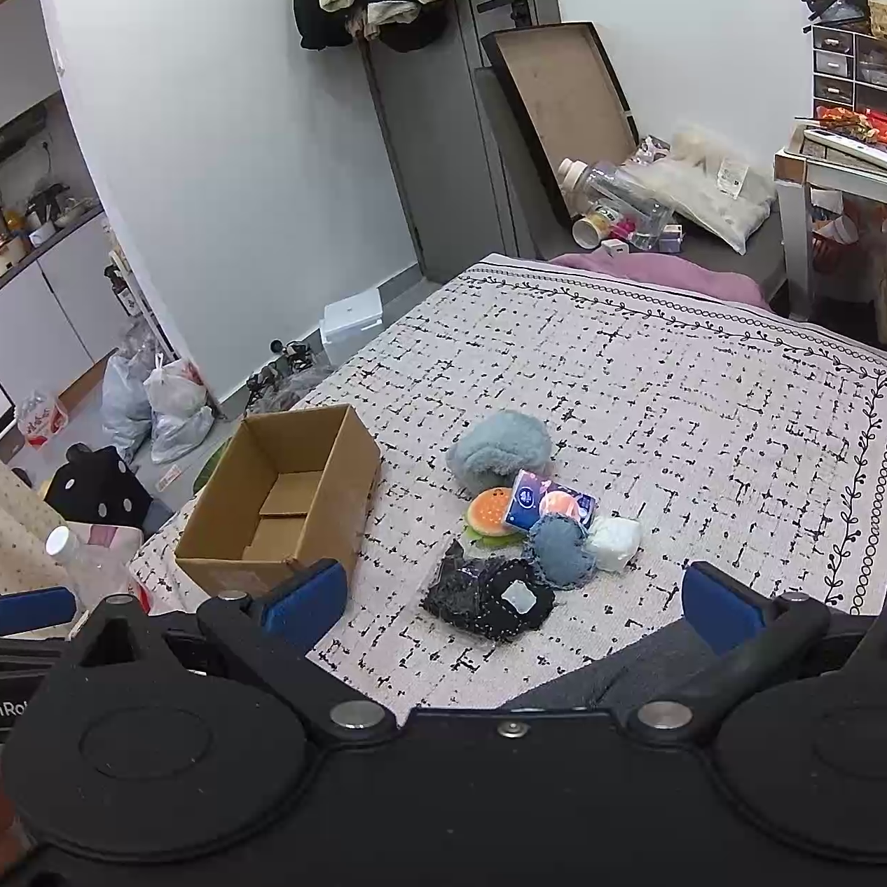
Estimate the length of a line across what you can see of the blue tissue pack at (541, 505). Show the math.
Physical size ≈ 7.0 cm
Edges: (513, 496), (590, 522)
Size in pixels = √((590 - 513)² + (522 - 496)²) = 81 px
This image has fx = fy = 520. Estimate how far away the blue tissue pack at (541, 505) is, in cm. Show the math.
Distance = focal length · physical size / size in pixels = 520 · 7.0 / 81 = 44.9 cm
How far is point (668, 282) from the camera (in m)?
0.757
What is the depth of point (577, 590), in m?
0.412
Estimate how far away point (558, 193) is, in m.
0.895
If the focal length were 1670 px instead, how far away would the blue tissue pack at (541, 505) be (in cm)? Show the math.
Distance = focal length · physical size / size in pixels = 1670 · 7.0 / 81 = 144.3 cm
